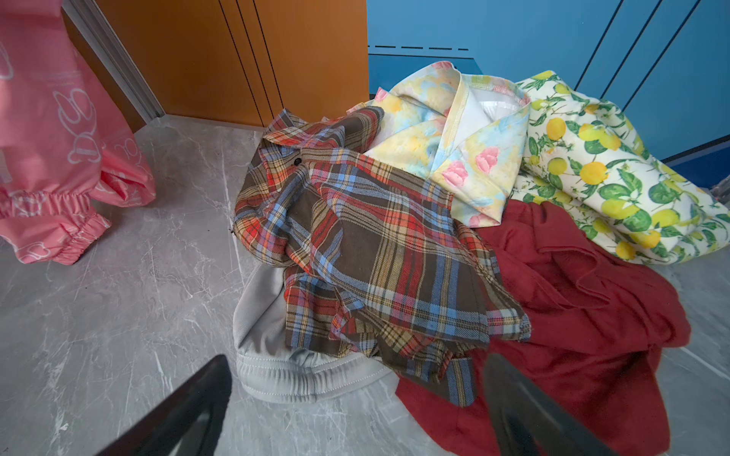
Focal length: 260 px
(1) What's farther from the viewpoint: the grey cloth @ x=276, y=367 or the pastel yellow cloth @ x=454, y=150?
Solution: The pastel yellow cloth
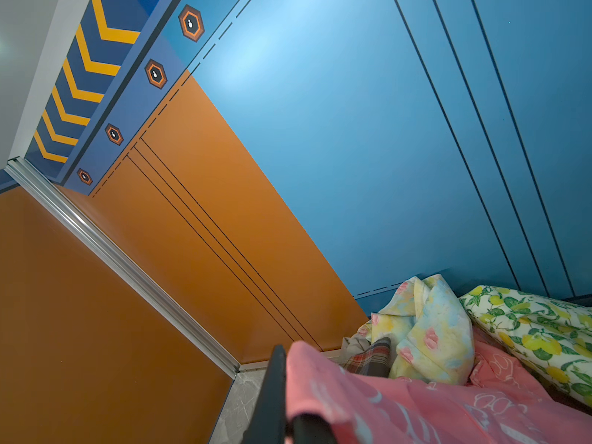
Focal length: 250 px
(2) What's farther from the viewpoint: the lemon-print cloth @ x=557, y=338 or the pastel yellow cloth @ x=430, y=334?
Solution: The pastel yellow cloth
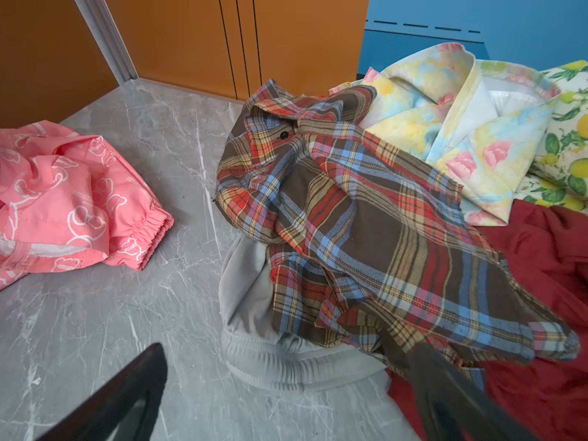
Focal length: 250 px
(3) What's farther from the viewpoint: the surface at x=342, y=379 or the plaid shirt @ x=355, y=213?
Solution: The surface at x=342, y=379
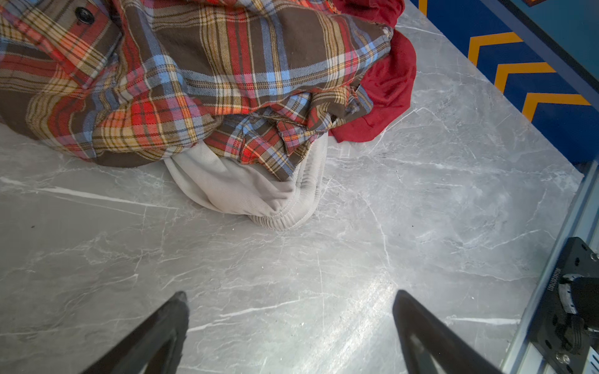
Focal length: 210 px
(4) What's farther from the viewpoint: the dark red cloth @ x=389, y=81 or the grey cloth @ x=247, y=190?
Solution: The dark red cloth
